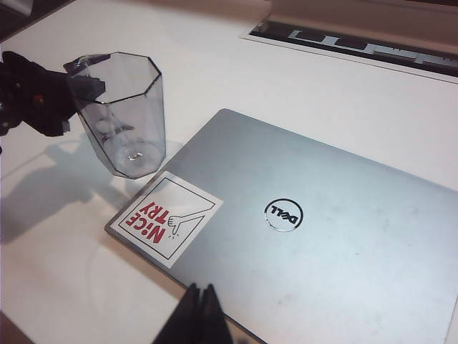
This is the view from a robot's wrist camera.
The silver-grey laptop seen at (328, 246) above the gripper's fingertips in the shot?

Yes.

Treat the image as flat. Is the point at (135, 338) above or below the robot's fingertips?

The point at (135, 338) appears below the robot's fingertips in the image.

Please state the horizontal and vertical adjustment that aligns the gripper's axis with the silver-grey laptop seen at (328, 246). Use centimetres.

Move the gripper 9.6 cm right and 14.4 cm down.

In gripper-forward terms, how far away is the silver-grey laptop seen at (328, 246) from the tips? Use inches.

It's 6.6 in.

